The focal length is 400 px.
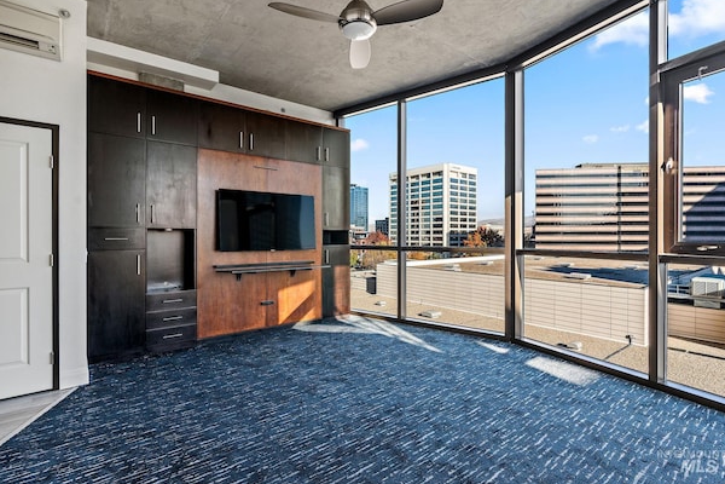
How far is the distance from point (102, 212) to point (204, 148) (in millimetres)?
1256

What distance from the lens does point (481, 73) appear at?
4769mm

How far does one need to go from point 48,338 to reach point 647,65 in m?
5.28

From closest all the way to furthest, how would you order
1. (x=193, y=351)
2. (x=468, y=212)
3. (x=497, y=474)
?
1. (x=497, y=474)
2. (x=193, y=351)
3. (x=468, y=212)

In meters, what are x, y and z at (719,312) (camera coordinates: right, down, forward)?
(2.61, 0.52, 2.97)

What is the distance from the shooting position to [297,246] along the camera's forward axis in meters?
5.24

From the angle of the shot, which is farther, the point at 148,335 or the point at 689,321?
the point at 148,335

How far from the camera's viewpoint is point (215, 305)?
4524 millimetres

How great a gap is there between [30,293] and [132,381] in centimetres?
104

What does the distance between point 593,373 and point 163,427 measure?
3.47m

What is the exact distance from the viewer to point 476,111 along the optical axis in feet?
16.4

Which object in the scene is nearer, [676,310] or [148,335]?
[676,310]

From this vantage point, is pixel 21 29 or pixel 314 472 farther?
pixel 21 29

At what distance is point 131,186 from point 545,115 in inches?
170

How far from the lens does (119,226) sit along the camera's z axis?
12.5 feet

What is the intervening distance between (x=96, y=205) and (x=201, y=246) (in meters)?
1.08

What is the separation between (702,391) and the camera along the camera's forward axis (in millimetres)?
3006

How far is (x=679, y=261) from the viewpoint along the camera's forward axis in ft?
9.98

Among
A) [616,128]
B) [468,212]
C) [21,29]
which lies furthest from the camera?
[468,212]

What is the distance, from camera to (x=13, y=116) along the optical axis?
2.96 m

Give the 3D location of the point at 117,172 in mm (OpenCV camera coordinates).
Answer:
(-2369, -674, 3829)

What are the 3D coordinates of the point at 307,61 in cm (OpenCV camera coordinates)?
(-63, -208, 455)

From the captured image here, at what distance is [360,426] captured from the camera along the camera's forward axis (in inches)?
101
